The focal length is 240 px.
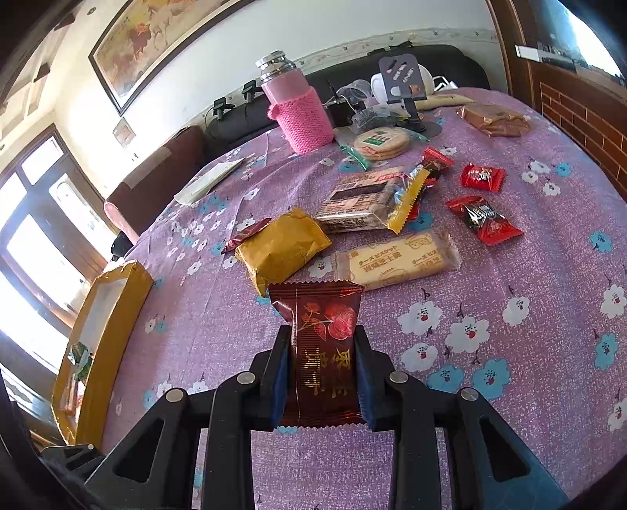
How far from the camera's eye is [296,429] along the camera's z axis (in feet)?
0.40

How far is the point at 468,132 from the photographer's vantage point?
23.6cm

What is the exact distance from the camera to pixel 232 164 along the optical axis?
50.8cm

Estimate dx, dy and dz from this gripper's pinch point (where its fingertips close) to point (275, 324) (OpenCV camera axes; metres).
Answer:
(-0.035, 0.004, 0.048)

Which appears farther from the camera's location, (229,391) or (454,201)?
(454,201)

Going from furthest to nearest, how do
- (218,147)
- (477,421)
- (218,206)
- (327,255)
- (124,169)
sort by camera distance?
1. (124,169)
2. (218,147)
3. (218,206)
4. (327,255)
5. (477,421)

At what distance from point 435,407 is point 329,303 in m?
0.07

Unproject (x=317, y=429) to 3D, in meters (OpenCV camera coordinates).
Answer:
(-0.002, 0.091, 0.117)

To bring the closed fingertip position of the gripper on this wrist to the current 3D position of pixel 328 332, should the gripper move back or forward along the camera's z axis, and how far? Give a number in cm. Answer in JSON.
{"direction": "back", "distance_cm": 2.5}

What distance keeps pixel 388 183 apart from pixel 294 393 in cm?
16.1

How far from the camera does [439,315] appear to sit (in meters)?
0.13

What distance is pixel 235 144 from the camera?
54.11 inches

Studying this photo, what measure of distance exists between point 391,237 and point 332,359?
12.0 cm

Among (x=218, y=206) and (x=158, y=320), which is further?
(x=218, y=206)

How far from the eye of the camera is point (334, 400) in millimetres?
92

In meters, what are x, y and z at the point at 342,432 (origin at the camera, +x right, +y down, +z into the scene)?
(0.013, 0.090, 0.111)

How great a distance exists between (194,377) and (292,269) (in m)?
0.13

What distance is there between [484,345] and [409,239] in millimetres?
91

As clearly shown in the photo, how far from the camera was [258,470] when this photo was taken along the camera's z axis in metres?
0.11

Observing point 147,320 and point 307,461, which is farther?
point 147,320

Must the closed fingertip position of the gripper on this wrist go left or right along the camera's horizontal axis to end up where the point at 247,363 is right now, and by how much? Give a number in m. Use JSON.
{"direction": "left", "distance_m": 0.055}

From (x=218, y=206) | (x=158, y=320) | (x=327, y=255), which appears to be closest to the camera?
(x=327, y=255)

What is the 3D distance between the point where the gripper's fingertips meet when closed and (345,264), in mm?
65

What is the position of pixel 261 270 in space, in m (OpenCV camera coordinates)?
(-0.046, 0.000, 0.187)

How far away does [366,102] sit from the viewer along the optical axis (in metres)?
0.39

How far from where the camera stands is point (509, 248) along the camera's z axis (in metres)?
0.13

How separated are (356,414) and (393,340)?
0.187 feet
